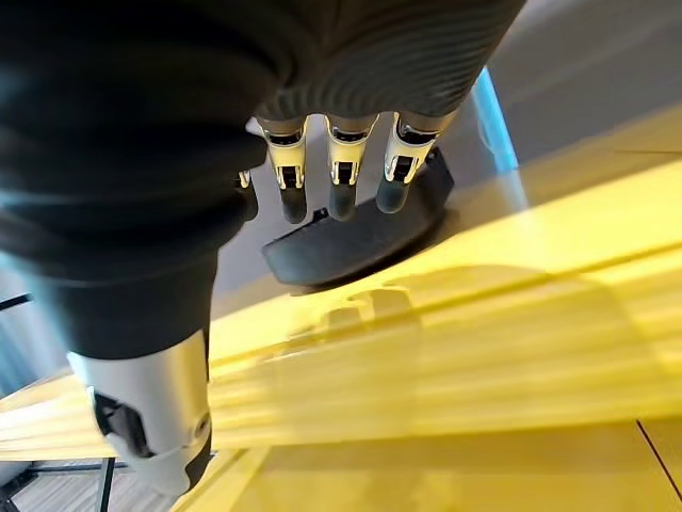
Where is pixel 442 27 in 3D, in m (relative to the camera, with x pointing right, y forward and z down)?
(0.023, 0.066, -0.048)

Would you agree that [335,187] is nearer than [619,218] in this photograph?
No

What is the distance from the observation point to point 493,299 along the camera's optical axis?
102mm

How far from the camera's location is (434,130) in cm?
12.7

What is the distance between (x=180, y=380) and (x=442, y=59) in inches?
3.75

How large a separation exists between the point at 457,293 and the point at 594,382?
4.4 cm

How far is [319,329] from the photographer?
0.147 metres

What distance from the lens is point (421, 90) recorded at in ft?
0.281

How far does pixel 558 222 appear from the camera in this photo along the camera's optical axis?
0.147 metres

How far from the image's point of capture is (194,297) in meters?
0.073

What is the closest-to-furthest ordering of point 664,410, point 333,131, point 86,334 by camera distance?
point 86,334
point 664,410
point 333,131

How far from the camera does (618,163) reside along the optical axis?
224 millimetres

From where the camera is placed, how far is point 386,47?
0.070 metres

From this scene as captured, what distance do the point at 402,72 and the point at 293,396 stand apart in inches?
5.07

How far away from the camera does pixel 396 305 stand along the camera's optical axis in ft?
0.408

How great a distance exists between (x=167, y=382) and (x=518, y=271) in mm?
103

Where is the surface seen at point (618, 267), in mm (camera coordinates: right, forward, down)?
(76, 87, -1)

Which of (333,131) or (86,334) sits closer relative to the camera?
(86,334)

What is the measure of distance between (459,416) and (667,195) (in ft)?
0.349

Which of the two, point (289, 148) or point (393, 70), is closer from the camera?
point (393, 70)

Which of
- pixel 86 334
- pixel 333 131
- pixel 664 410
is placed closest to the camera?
pixel 86 334

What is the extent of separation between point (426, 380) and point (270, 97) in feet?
0.333

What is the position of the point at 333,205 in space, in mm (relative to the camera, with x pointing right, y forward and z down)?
(5, 186, -37)
